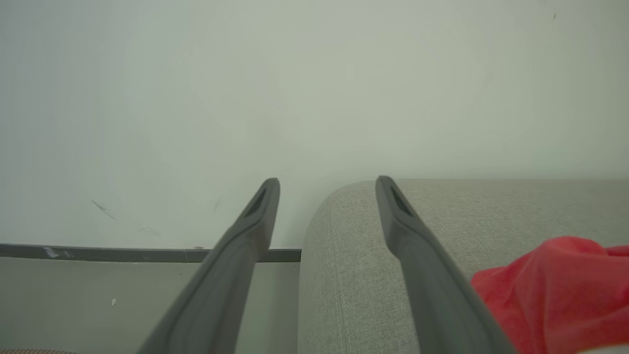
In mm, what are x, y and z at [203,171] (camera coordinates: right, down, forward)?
(-222, -8, 484)

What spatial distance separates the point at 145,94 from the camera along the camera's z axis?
399 millimetres

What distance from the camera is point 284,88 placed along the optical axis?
39.9cm

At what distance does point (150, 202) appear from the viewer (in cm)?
52.3

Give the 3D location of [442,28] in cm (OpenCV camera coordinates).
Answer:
(18.8, -21.7, 35.4)

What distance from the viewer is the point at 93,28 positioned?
1.125ft

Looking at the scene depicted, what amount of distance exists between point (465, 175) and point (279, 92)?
1.330ft

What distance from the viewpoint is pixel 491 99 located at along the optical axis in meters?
0.412

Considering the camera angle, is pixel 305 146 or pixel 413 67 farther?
pixel 305 146

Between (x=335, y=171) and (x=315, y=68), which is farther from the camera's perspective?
(x=335, y=171)

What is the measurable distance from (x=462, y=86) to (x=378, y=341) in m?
0.404

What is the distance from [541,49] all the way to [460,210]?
12.36 inches

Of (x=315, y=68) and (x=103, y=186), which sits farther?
(x=103, y=186)

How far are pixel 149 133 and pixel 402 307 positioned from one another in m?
0.481

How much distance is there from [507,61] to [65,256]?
1.059 m

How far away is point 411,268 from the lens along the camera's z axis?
72mm

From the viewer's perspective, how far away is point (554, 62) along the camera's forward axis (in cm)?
37.8

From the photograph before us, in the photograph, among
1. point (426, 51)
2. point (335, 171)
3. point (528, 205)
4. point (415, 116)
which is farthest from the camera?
point (335, 171)

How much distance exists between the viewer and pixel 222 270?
67mm

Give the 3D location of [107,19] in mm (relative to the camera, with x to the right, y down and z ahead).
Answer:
(-303, -228, 338)

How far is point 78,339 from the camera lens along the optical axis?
0.457 m

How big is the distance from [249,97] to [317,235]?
253 millimetres

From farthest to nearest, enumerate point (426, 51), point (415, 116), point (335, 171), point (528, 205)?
1. point (335, 171)
2. point (415, 116)
3. point (426, 51)
4. point (528, 205)
